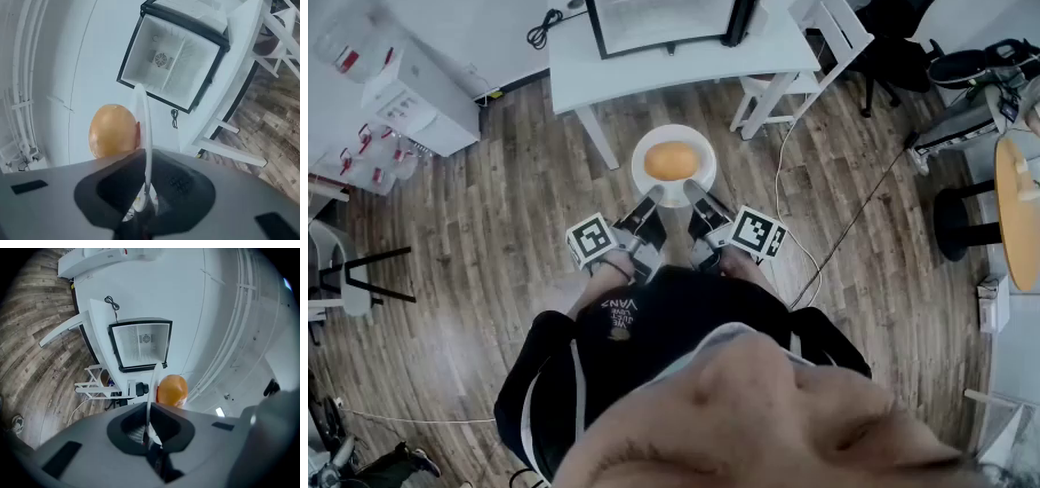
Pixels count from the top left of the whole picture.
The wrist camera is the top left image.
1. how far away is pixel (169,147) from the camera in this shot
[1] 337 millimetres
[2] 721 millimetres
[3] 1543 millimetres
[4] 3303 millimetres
3
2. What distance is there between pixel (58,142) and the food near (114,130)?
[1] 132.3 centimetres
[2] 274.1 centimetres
2
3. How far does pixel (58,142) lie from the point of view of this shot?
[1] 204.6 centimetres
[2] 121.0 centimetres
1
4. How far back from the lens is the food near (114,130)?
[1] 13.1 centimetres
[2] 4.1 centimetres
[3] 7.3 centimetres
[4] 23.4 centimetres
1
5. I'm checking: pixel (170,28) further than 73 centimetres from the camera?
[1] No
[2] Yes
1
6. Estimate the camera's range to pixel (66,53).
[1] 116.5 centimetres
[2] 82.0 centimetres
1
